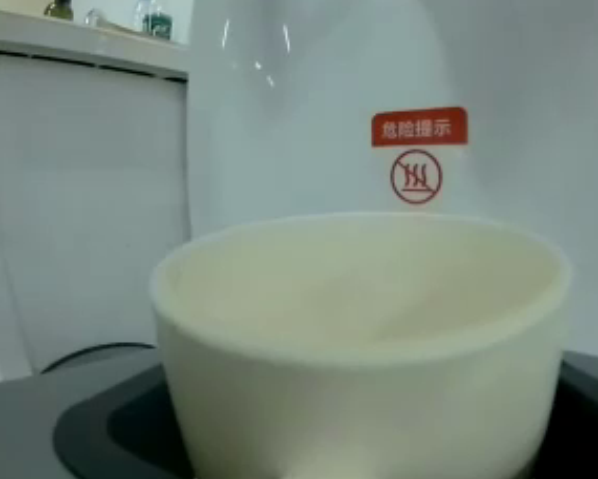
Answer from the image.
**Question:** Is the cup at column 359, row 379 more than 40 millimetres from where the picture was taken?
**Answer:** Yes.

